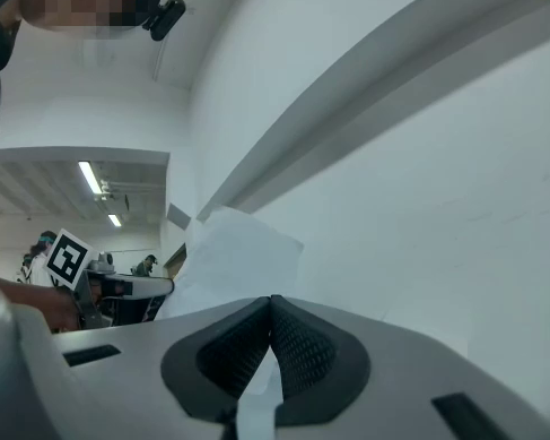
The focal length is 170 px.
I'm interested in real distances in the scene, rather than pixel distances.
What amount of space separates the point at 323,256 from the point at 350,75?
1.807ft

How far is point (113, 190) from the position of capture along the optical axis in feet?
8.406

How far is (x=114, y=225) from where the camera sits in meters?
4.167

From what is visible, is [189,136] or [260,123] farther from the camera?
[189,136]

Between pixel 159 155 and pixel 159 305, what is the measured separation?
1.552 metres

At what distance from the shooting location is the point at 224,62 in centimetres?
83.6

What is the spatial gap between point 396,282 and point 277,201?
53.1 cm

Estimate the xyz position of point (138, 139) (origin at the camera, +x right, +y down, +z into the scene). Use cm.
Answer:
(-119.7, -69.5, 116.4)

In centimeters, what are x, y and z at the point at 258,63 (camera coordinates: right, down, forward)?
(-6.7, -64.1, 54.9)

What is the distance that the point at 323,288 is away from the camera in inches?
22.27

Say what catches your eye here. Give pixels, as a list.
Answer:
- sheet [234,251]

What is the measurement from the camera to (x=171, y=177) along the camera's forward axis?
3.951 feet

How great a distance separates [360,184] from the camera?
45.5 cm

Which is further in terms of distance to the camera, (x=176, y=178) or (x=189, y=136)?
(x=189, y=136)

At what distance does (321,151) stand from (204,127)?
3.006 feet

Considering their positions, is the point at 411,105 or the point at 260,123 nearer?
the point at 411,105

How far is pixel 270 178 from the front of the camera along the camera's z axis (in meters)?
0.771

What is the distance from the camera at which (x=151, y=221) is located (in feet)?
15.435
